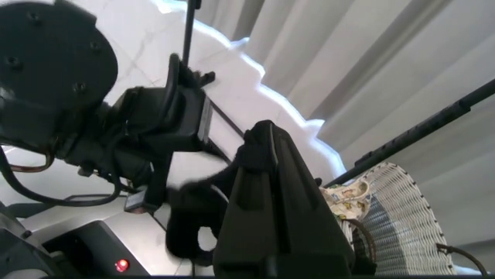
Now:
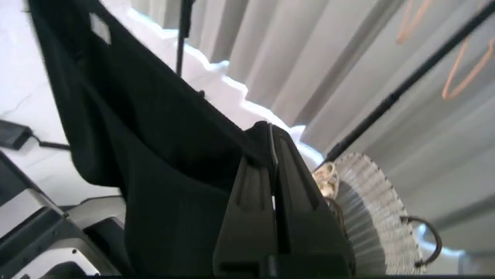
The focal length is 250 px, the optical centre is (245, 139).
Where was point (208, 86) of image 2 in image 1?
[223, 65]
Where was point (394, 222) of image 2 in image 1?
[428, 248]
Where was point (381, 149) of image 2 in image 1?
[412, 155]
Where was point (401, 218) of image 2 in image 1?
[438, 246]
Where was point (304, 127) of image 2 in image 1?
[323, 122]
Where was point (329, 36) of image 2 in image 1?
[367, 17]
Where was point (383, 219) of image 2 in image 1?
[412, 241]
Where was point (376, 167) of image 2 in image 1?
[411, 180]
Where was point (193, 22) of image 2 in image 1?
out of view
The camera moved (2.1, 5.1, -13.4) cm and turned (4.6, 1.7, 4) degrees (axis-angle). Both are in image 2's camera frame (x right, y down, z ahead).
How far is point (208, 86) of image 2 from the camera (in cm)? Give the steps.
In image 1: (223, 65)
Lens distortion: small
Without the rotation = (223, 65) rotated by (-4.6, -1.7, -4) degrees = (212, 88)
Disparity in x = 212 - 208 = 4 px, too small to triangulate
Estimated depth ≈ 147.0 cm
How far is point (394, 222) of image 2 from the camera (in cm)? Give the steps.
In image 1: (428, 248)
Lens distortion: small
Without the rotation = (428, 248) rotated by (-4.6, -1.7, -4) degrees = (431, 257)
Disparity in x = 431 - 394 = 37 px
Pixels from centre = 431 - 245 = 186 px
Depth = (focal length · move right - pixels from centre · move ahead) / disparity = (250 · 2.1 - 186 · (-13.4)) / 37 = (525 - (-2492.4)) / 37 = 3017.4 / 37 = 81.6 cm
